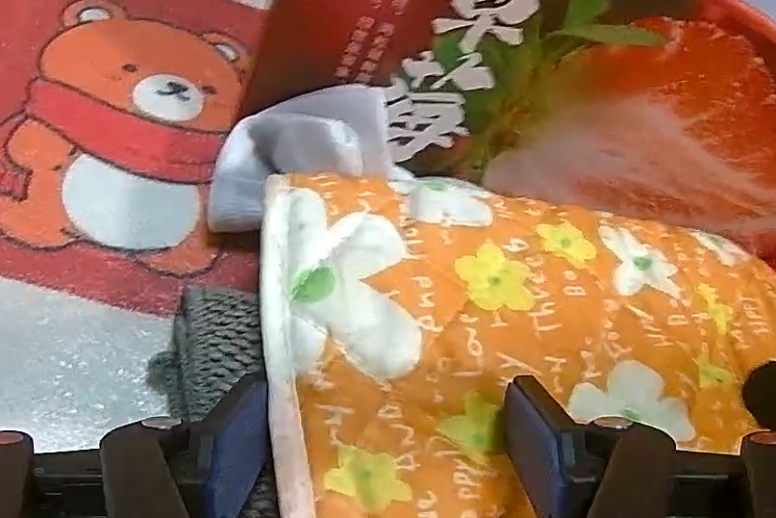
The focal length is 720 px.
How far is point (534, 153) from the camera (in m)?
0.241
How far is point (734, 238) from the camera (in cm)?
26.7
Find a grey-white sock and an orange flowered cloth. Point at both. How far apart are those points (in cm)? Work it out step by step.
Grey-white sock: at (295, 149), depth ≈ 21.7 cm
Orange flowered cloth: at (497, 342), depth ≈ 15.9 cm
Difference in the image plane ≈ 7.2 cm
Depth difference = 21.7 - 15.9 = 5.8 cm
Distance = sqrt(difference in the image plane^2 + depth difference^2) = sqrt(7.2^2 + 5.8^2) = 9.2 cm
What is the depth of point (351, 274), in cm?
15.7
